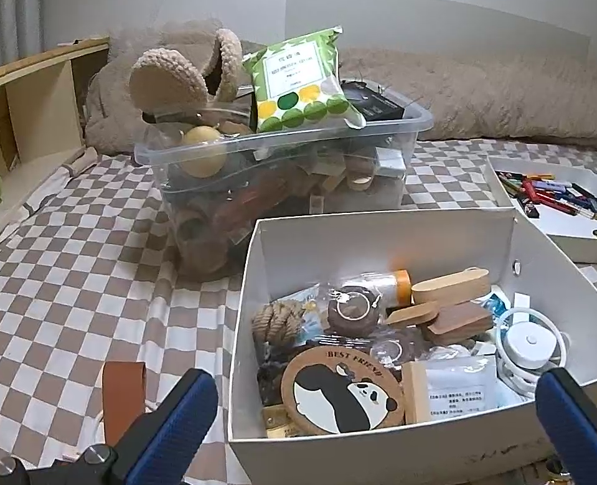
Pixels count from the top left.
Q: Check if point (250, 154) is closer to camera than point (371, 390). True or false?
A: false
Q: Which is nearest the camera out of point (376, 315) and point (517, 251)?
A: point (376, 315)
Q: Between point (195, 305) and point (454, 139), what's closest to the camera?
A: point (195, 305)
Q: Tell me the distance between the camera and point (160, 185). Answer in meters. Just the number.
A: 0.444
